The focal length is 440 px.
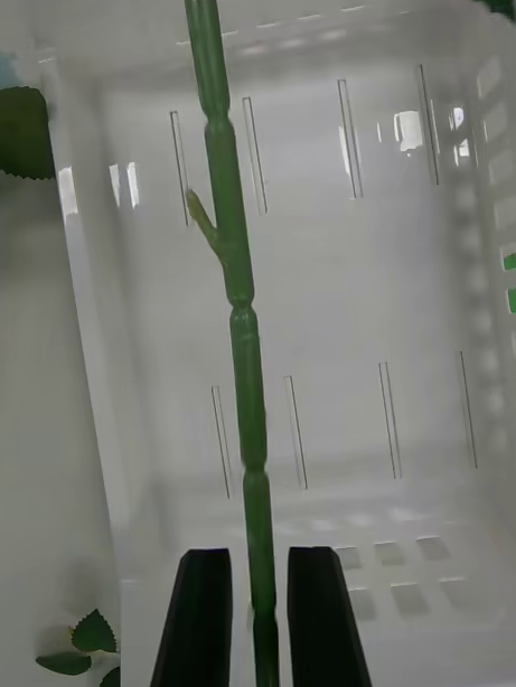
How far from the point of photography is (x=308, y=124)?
28.1 centimetres

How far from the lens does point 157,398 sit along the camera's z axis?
29.2 centimetres

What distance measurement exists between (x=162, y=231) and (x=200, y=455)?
15.1 cm

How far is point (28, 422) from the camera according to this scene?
0.303 metres

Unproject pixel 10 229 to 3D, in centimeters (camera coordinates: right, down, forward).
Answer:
(-17.1, -7.9, 29.8)

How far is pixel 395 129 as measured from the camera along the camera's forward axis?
27.7 cm

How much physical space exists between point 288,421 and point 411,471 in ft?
0.280

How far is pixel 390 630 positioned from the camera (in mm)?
204

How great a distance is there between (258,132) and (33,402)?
0.237m

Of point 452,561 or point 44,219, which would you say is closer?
point 452,561

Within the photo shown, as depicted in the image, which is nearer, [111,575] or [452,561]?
[452,561]

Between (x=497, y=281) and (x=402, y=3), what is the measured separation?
0.171 m

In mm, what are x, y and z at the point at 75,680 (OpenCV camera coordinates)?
(-130, 241, 308)

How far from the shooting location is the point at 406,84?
275 mm

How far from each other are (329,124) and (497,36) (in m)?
0.098

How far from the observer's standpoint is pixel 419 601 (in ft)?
0.719

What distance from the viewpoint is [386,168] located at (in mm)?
279

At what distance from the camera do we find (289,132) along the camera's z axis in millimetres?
282

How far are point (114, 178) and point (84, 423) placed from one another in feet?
0.545

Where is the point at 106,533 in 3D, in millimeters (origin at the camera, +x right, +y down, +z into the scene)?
(-105, 132, 302)

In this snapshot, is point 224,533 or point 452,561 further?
point 224,533
